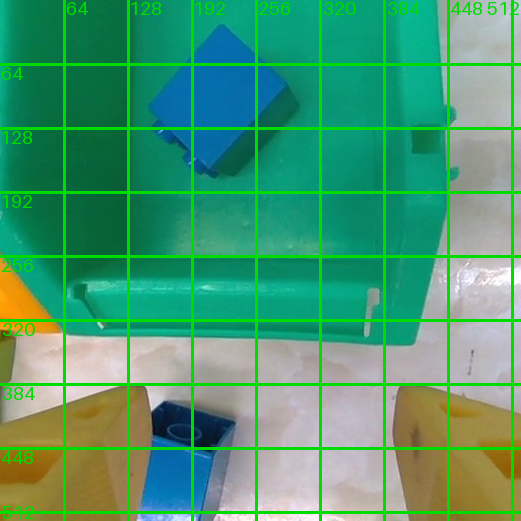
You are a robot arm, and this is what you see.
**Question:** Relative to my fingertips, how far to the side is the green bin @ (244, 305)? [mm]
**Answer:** 8 millimeters left

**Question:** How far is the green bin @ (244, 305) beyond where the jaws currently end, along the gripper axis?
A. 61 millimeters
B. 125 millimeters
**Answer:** A. 61 millimeters

